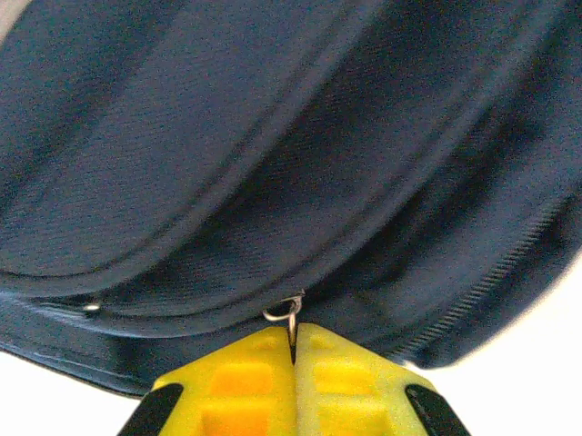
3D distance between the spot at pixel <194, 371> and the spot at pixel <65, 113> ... 7 cm
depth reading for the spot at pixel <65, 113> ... 8 cm
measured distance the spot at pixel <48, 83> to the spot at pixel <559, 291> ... 22 cm
